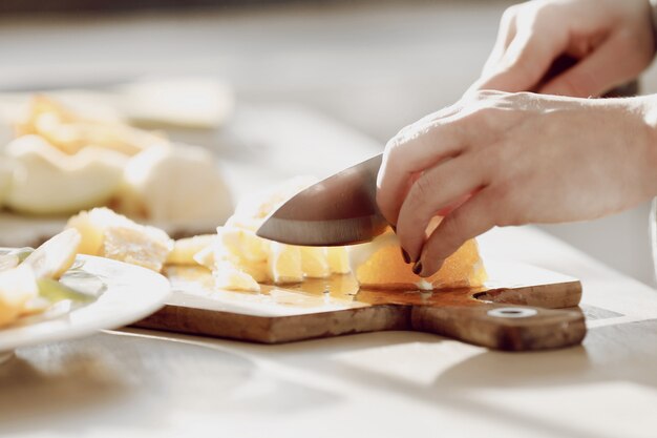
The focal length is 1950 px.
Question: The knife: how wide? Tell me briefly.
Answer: Best guess: 35 millimeters.

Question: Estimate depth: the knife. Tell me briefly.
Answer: The depth is 1030 millimeters.

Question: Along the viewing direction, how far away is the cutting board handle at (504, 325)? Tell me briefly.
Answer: 939 millimeters.

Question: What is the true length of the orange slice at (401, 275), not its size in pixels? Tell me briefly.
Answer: Roughly 71 millimeters.

